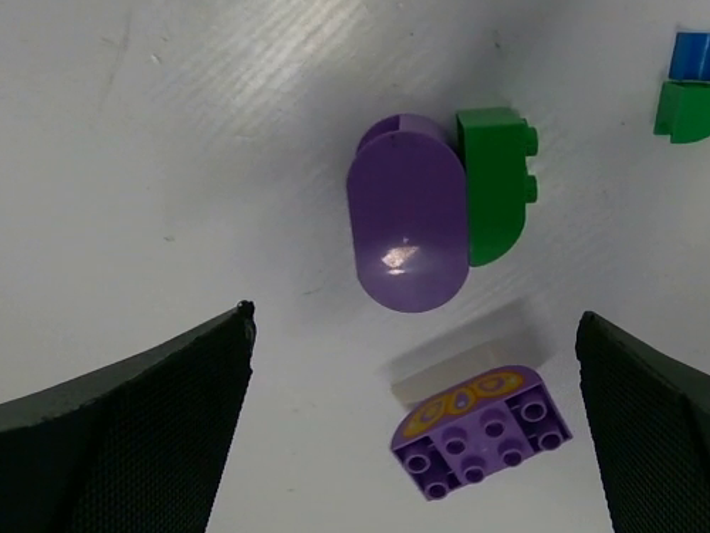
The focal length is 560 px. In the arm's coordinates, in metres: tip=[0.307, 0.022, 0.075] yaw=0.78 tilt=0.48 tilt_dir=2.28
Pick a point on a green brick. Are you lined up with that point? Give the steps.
Green brick: pixel (494, 184)
Going straight down, the gripper lands at: (414, 261)
Offset right in the image: about 0.026 m
Offset up in the image: about 0.026 m
Image right, in the arm's axes = (cos(yaw), sin(yaw)) = (cos(0.78), sin(0.78)) = (0.711, 0.703)
Image up, in the arm's axes = (-sin(yaw), cos(yaw)) = (-0.703, 0.711)
Move = offset right * image right + offset up * image up = 0.026 * (0.711, 0.703) + 0.026 * (-0.703, 0.711) = (0.000, 0.037) m
Goal = tip + move = (0.307, 0.022) + (0.000, 0.037) = (0.307, 0.059) m
Length of the move = sqrt(0.000^2 + 0.037^2) = 0.037 m
Lined up (within 0.02 m)? 0.037 >= 0.02, so no
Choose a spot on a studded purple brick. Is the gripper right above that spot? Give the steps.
Studded purple brick: pixel (480, 431)
Going straight down, the gripper lands at: (414, 261)
Offset right in the image: about 0.024 m
Offset up in the image: about -0.065 m
Image right, in the arm's axes = (cos(yaw), sin(yaw)) = (cos(0.78), sin(0.78)) = (0.711, 0.703)
Image up, in the arm's axes = (-sin(yaw), cos(yaw)) = (-0.703, 0.711)
Move = offset right * image right + offset up * image up = 0.024 * (0.711, 0.703) + (-0.065) * (-0.703, 0.711) = (0.063, -0.029) m
Goal = tip + move = (0.307, 0.022) + (0.063, -0.029) = (0.370, -0.007) m
Length of the move = sqrt(0.063^2 + (-0.029)^2) = 0.069 m
Lined up (within 0.02 m)? 0.069 >= 0.02, so no
